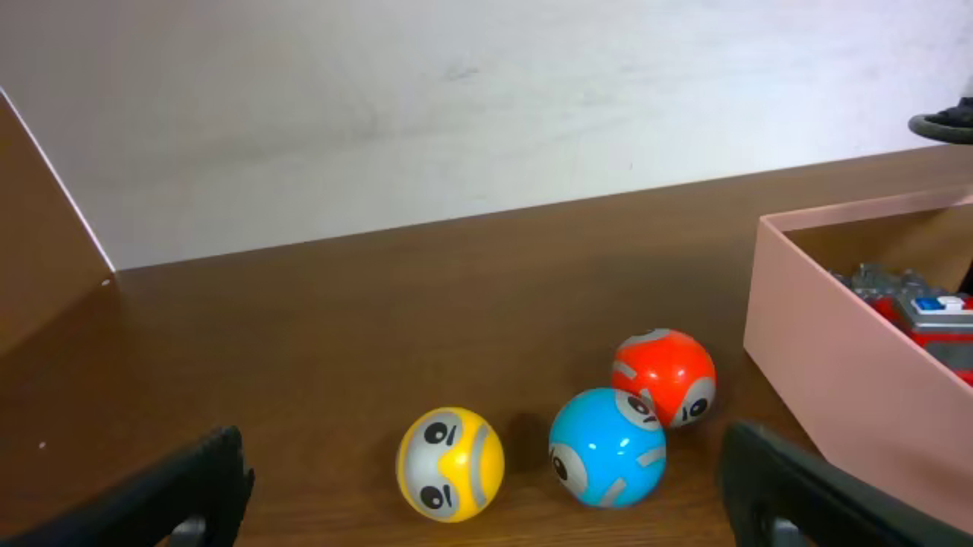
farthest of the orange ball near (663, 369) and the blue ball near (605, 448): orange ball
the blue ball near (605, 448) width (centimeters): 5.6
